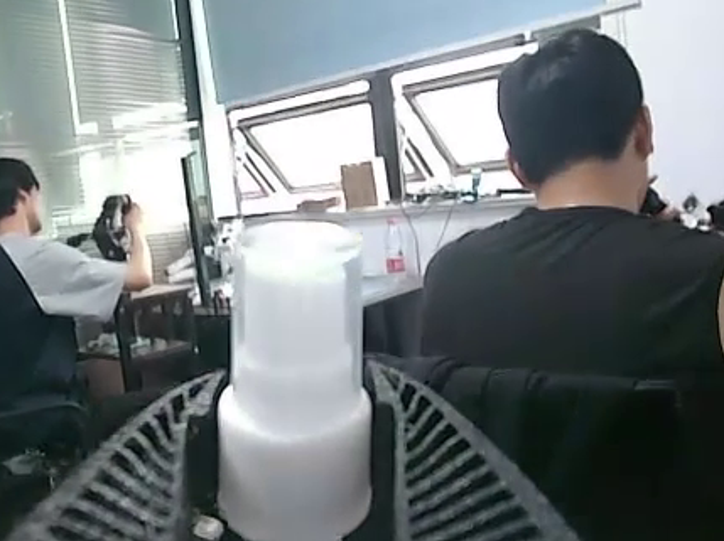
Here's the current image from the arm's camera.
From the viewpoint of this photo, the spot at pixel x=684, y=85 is 214.3 centimeters away.
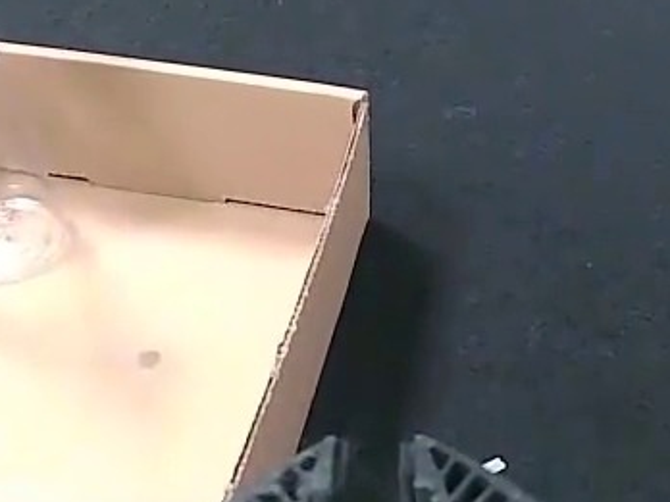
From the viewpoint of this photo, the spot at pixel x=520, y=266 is 27.8 centimeters away.
